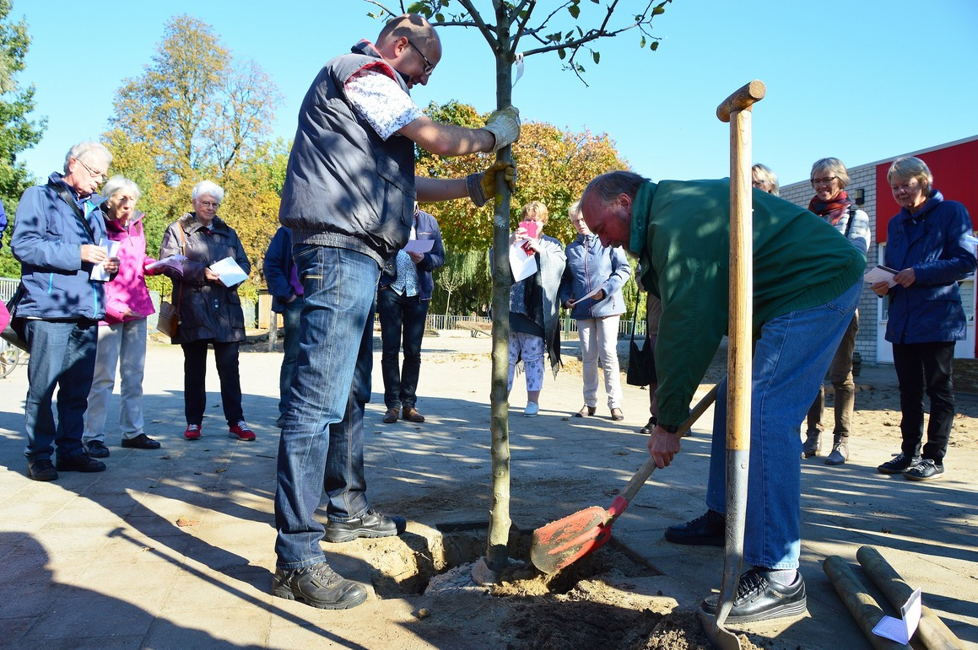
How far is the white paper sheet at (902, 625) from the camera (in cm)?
210.5
